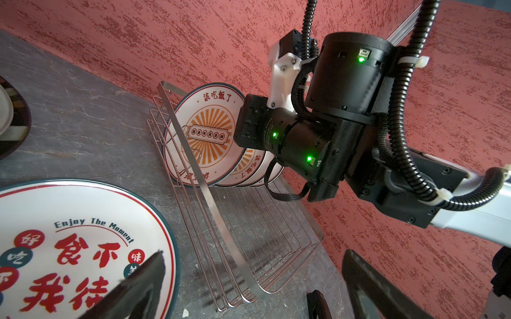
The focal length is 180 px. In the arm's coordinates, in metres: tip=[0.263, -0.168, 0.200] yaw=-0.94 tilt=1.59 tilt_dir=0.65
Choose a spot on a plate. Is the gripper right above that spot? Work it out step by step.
Plate: at (82, 230)
Where the gripper would land: below the picture
Gap right in the picture ≈ -0.095 m
Gap up in the picture ≈ 0.088 m
Picture right, in the arm's axes = (cos(yaw), sin(yaw)) = (cos(-0.94), sin(-0.94)) = (0.590, -0.808)
Picture up, in the arm's axes = (-sin(yaw), cos(yaw)) = (0.808, 0.590)
Move = gap right * picture right + gap up * picture up = -0.095 * (0.590, -0.808) + 0.088 * (0.808, 0.590) = (0.015, 0.129) m
New position = tip + move = (0.263, -0.168) + (0.015, 0.129) = (0.278, -0.039) m
Distance to move = sqrt(0.015^2 + 0.129^2) = 0.130 m
Lined up (within 0.02 m)? 0.130 >= 0.02, so no
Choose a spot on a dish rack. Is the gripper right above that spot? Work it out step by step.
Dish rack: at (254, 237)
Where the gripper would land: below the picture
Gap right in the picture ≈ 0.178 m
Gap up in the picture ≈ 0.252 m
Picture right, in the arm's axes = (cos(yaw), sin(yaw)) = (cos(-0.94), sin(-0.94)) = (0.590, -0.808)
Picture up, in the arm's axes = (-sin(yaw), cos(yaw)) = (0.808, 0.590)
Move = gap right * picture right + gap up * picture up = 0.178 * (0.590, -0.808) + 0.252 * (0.808, 0.590) = (0.309, 0.005) m
New position = tip + move = (0.263, -0.168) + (0.309, 0.005) = (0.572, -0.163) m
Distance to move = sqrt(0.309^2 + 0.005^2) = 0.309 m
Lined up (within 0.02 m)? 0.309 >= 0.02, so no
